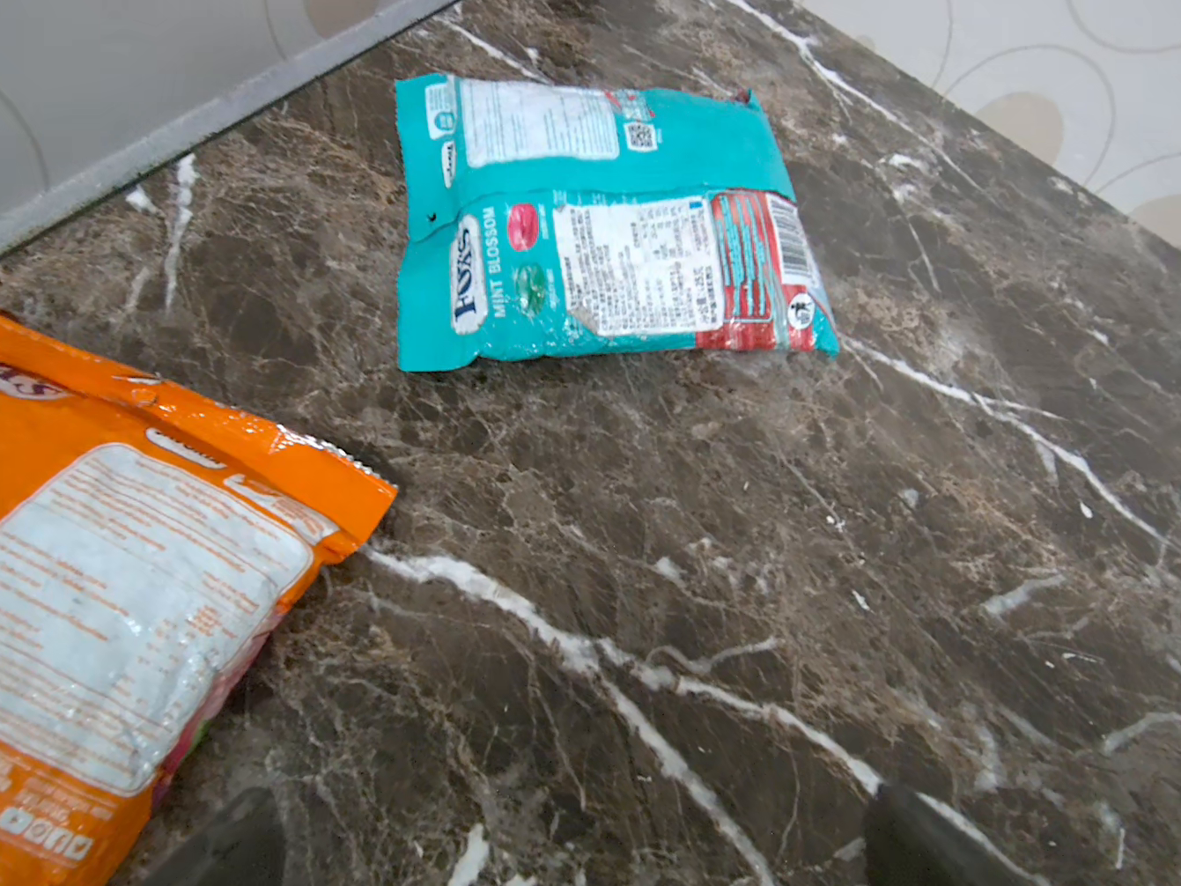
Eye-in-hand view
Should a rope on the orange snack packet at (11, 601) be pulled leftwards to centre it in the frame?
[A] no
[B] yes
A
Which half, top or bottom, does the orange snack packet at (11, 601) occupy after the frame is given a three-quarter turn clockwise?
[A] top
[B] bottom
B
In a depth map from this camera where larger values mean farther, would the orange snack packet at (11, 601) have a smaller value than the teal packet at (604, 238)?
[A] no
[B] yes
B
A robot must reject the incorrect claim about distance to the camera. Which does it reject: the teal packet at (604, 238) is nearer or the orange snack packet at (11, 601) is nearer?
[A] the orange snack packet is nearer
[B] the teal packet is nearer
B
